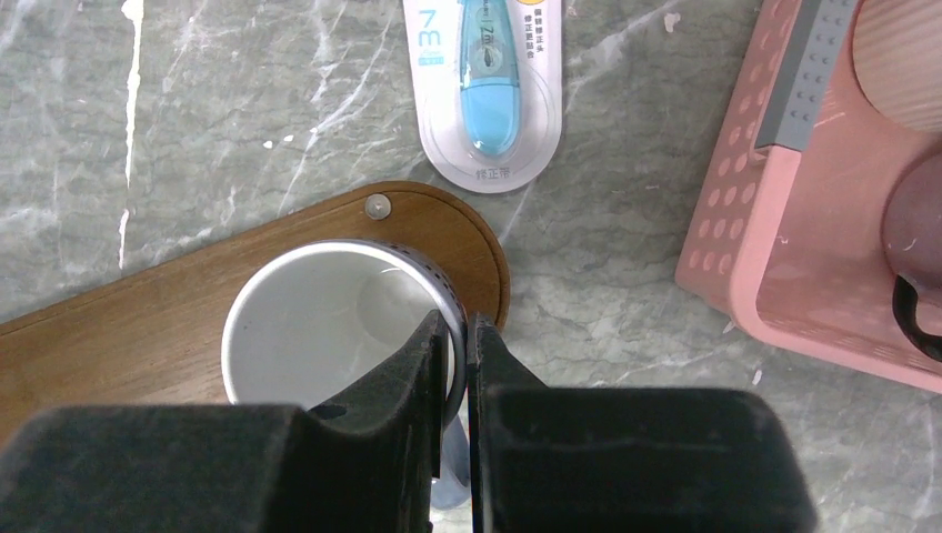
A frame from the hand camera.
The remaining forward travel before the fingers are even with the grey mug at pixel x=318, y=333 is 0.9 centimetres.
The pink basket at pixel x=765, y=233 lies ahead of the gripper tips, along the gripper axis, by 3.1 centimetres.
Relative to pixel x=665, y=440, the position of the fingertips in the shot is higher.
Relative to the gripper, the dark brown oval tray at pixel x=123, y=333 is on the left.
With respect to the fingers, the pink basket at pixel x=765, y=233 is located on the right.
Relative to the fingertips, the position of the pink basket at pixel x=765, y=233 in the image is higher.
